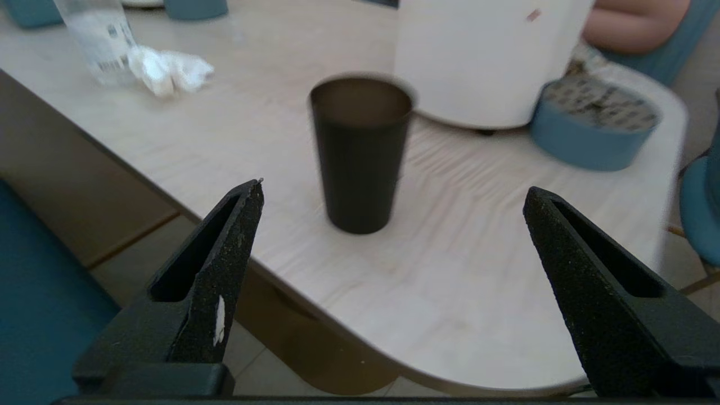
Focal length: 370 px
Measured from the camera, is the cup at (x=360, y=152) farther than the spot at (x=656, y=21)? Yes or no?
No.
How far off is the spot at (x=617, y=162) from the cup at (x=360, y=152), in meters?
I'd say 0.312 meters.
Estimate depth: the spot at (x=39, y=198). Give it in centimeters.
The depth is 99.4 centimeters.
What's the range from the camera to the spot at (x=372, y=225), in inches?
About 12.6 inches.
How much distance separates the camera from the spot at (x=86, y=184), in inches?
It's 42.3 inches away.
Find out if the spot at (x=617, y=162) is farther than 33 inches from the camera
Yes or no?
No.
